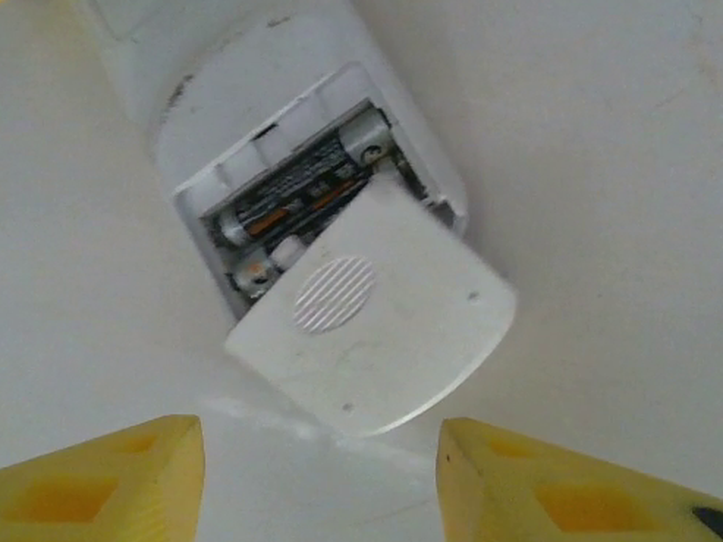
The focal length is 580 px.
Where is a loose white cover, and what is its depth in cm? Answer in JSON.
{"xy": [382, 319], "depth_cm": 10.6}
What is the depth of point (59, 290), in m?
0.16
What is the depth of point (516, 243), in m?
0.12
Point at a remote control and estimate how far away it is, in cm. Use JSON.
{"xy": [272, 47], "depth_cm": 11.3}
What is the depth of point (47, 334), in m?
0.16
